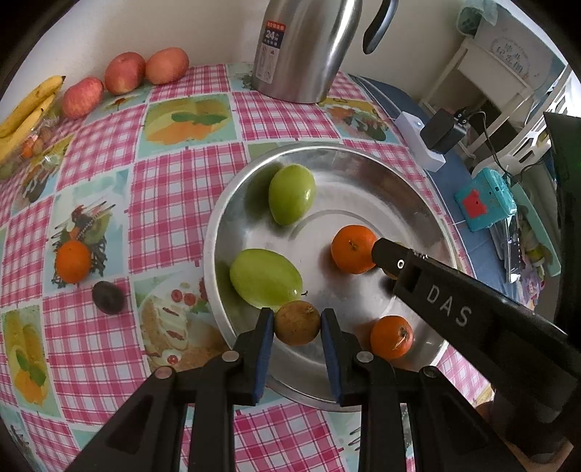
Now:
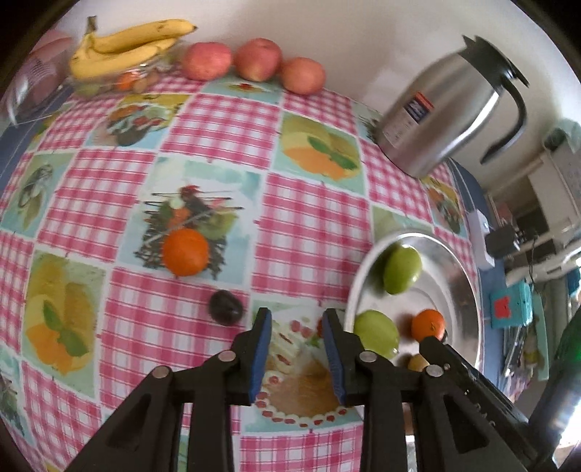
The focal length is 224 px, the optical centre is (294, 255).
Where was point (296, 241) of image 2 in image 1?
[164, 212]
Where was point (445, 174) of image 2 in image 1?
[354, 90]
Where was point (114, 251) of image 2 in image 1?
[41, 286]
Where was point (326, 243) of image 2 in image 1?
[195, 200]
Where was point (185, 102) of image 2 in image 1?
[70, 141]
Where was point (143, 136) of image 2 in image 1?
[45, 186]
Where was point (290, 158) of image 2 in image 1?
[153, 141]
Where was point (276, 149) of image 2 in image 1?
[140, 140]
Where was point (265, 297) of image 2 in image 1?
[142, 276]
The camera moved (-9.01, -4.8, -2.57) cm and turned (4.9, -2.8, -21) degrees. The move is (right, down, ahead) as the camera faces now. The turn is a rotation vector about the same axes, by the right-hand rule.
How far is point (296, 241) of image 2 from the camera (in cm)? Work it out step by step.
Match in image 1: (164, 212)
Lens distortion: too large to triangulate
Depth: about 20.4 cm
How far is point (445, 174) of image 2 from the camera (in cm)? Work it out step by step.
Match in image 1: (354, 90)
Lens distortion: too large to triangulate
Depth: about 36.9 cm
